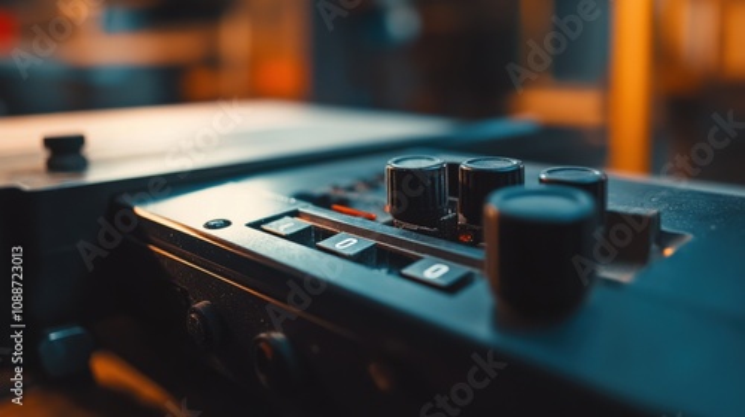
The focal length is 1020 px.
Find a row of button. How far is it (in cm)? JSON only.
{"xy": [368, 253], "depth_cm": 21.7}
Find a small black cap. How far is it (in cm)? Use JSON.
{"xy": [540, 247], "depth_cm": 17.5}
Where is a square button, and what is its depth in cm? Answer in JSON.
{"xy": [435, 273], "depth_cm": 19.8}
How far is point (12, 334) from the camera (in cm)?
27.7
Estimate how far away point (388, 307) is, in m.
0.187
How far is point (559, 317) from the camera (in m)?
0.178
